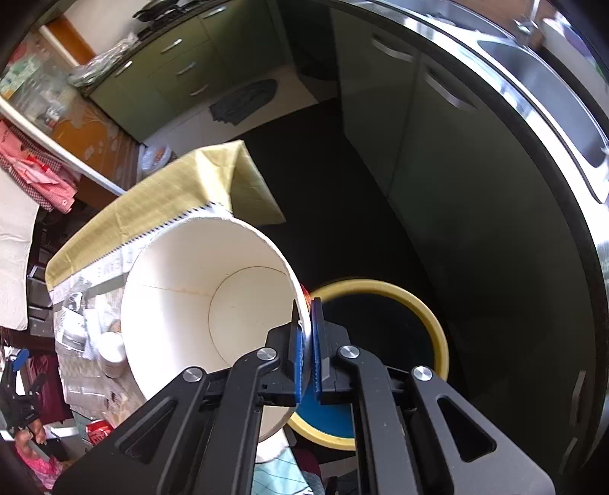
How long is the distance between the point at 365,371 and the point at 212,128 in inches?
65.87

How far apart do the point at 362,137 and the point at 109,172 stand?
1.45 meters

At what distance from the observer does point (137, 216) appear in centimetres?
31.3

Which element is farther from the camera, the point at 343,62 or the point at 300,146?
the point at 300,146

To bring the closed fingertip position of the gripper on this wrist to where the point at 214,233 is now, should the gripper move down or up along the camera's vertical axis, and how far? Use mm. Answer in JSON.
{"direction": "up", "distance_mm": 48}

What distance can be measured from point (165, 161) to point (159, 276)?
133.3 cm

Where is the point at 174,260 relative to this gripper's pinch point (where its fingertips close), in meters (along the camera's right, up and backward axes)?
(-0.091, 0.030, -0.019)

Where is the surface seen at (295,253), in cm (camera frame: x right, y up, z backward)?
(-2.8, -0.7, -96.3)

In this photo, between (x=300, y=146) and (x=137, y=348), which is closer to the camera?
(x=137, y=348)

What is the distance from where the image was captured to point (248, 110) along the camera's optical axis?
4.366 ft

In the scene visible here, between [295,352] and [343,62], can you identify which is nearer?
[295,352]

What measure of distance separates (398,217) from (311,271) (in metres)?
0.41

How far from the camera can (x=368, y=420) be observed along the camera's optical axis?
0.05 metres

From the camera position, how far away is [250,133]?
1.24 m

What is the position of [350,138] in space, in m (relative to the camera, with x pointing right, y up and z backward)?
(0.222, 0.517, -0.977)

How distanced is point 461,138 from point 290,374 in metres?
0.47

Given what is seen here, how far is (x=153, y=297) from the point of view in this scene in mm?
144

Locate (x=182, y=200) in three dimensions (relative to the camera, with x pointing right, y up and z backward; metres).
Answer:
(-0.172, 0.073, -0.302)

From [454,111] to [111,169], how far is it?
167.8 centimetres

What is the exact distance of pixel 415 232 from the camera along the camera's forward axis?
0.76 metres

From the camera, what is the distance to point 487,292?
1.392ft

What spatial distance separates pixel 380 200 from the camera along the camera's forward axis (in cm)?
93.3

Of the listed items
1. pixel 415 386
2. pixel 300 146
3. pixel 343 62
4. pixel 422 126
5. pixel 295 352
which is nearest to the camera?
pixel 415 386

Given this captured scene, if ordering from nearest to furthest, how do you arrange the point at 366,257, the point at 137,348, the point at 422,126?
1. the point at 137,348
2. the point at 422,126
3. the point at 366,257

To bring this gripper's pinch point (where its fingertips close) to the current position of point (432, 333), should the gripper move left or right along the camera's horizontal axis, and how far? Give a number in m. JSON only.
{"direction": "right", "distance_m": 0.161}

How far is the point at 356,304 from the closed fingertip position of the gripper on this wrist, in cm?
19.3

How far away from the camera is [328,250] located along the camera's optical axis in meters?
0.94
